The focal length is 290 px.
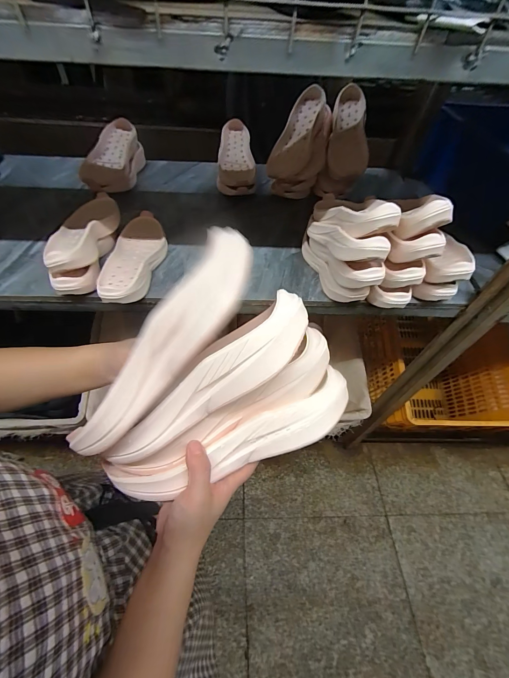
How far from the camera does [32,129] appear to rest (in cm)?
159.5

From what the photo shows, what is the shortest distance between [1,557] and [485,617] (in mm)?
1639

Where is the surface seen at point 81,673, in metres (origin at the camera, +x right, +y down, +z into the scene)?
(-0.136, 0.264, 0.197)

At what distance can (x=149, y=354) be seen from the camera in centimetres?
24.8

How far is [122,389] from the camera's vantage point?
0.252 meters

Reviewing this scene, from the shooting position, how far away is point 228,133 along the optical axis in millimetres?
972

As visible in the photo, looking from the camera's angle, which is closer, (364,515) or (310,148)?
(310,148)

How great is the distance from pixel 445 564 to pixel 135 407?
151.4cm

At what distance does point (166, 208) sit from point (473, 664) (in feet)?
6.065

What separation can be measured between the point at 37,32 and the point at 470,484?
190.2cm

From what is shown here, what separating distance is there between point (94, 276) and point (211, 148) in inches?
51.59

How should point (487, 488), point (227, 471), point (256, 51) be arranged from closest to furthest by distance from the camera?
point (227, 471)
point (256, 51)
point (487, 488)

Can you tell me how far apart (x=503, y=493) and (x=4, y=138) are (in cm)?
307.2

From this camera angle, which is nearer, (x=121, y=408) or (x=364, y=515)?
(x=121, y=408)

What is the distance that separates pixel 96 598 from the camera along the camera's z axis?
0.239 metres

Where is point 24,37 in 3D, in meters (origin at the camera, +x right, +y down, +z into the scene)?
(-0.243, -0.311, 0.331)

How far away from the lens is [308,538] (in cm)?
112.9

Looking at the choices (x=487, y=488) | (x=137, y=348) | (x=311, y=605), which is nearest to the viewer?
(x=137, y=348)

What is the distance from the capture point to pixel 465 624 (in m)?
1.023

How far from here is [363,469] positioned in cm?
133.8

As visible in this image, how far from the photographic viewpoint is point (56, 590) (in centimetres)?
19.2

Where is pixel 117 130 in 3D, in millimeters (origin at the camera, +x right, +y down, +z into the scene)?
(-419, -619, 938)

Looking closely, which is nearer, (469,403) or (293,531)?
(293,531)
